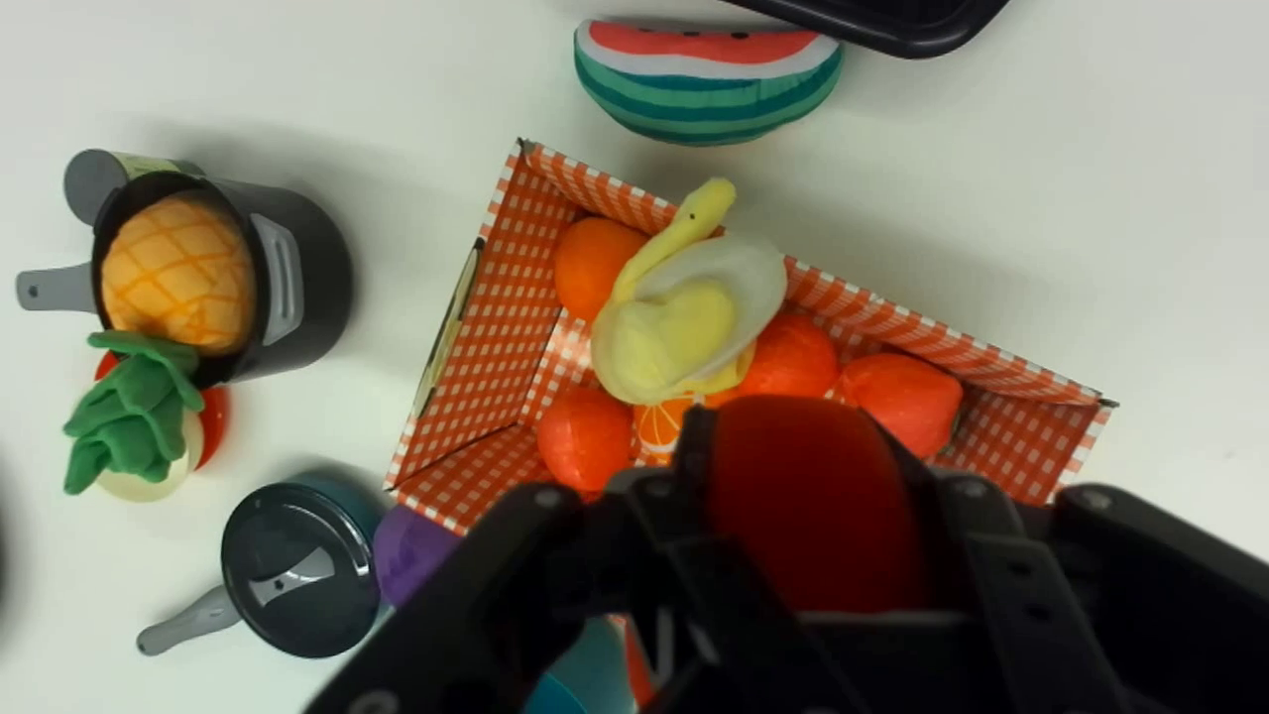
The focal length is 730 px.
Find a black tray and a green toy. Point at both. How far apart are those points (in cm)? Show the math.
Black tray: at (905, 28), depth ≈ 33.9 cm
Green toy: at (121, 427), depth ≈ 33.6 cm
Gap across the image ≈ 40.8 cm
Depth gap = 33.9 - 33.6 = 0.3 cm
Distance = √(gap across the image² + depth gap²) = √(40.8² + 0.3²) = 40.8 cm
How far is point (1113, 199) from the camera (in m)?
0.354
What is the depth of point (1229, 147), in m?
0.341
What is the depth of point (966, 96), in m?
0.361
